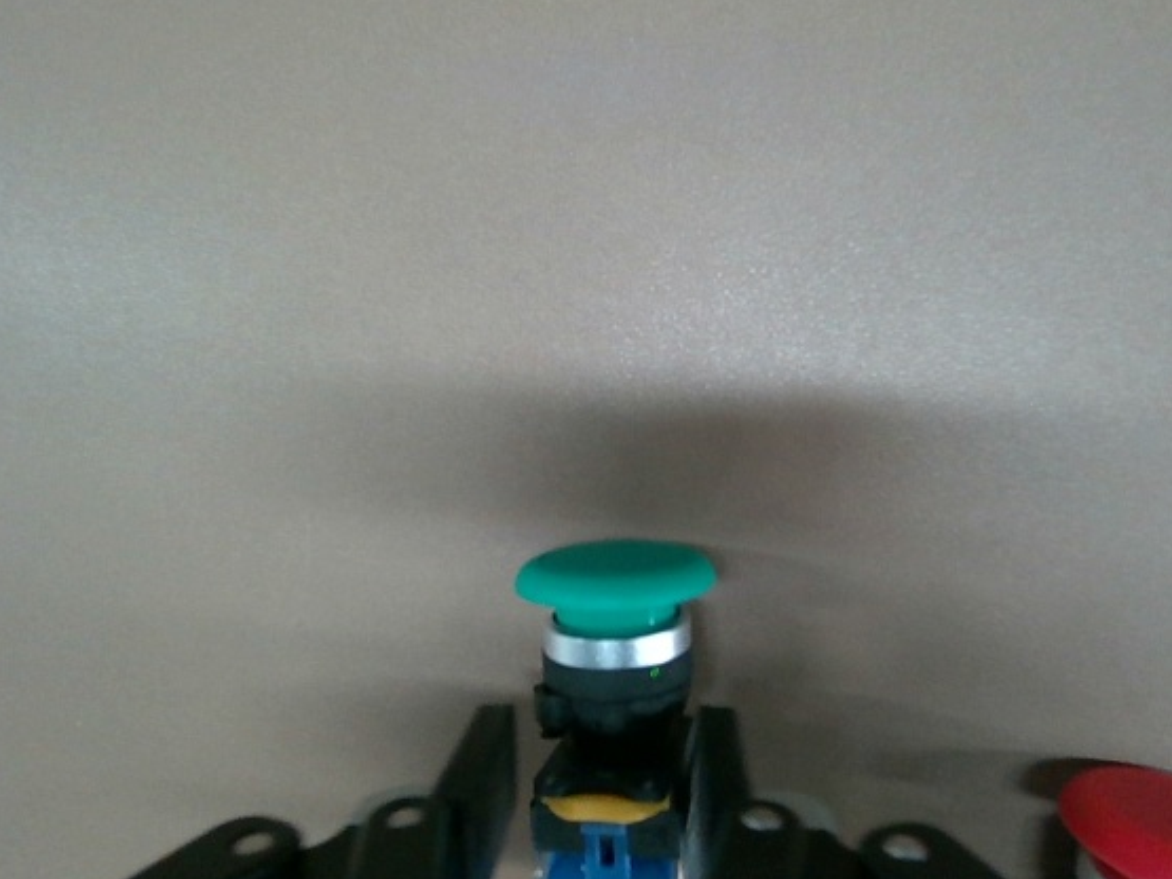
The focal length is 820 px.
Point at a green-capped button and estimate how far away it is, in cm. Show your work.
Position in the image: (607, 588)
Endpoints: (516, 588), (708, 588)
Apparent size = 708 - 516 = 192 px
Actual size: about 3.6 cm
Distance = focal length * actual size / apparent size = 820 * 3.6 / 192 = 15.4 cm
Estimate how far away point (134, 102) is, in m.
0.184
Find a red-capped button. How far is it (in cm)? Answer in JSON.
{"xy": [1170, 842], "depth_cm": 14.4}
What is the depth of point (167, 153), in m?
0.184
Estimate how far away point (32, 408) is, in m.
0.194
